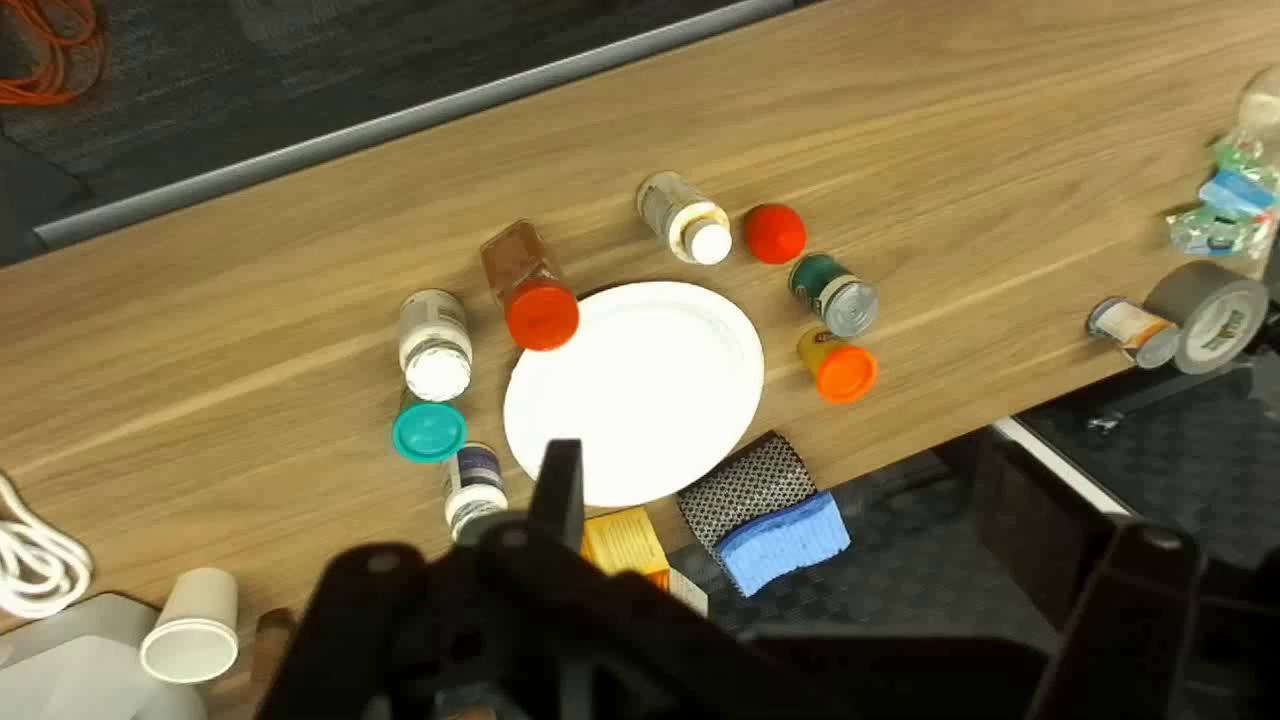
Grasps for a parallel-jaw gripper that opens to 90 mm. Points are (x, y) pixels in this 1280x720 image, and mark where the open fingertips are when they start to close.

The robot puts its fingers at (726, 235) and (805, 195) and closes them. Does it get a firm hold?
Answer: Yes

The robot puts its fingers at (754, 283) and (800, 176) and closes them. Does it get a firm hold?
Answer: Yes

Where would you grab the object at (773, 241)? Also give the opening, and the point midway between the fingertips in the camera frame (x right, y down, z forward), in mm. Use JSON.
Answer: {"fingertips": [[739, 280], [796, 174]], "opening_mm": 90, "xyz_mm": [93, -103, 556]}

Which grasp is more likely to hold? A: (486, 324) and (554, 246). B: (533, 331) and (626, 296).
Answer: A

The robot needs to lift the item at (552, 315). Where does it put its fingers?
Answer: [[487, 315], [585, 282]]

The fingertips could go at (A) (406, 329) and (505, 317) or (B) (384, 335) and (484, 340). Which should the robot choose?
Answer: B

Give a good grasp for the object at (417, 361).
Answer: [[385, 352], [484, 345]]

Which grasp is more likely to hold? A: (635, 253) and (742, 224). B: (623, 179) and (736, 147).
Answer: A

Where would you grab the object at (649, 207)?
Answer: [[636, 220], [740, 234]]

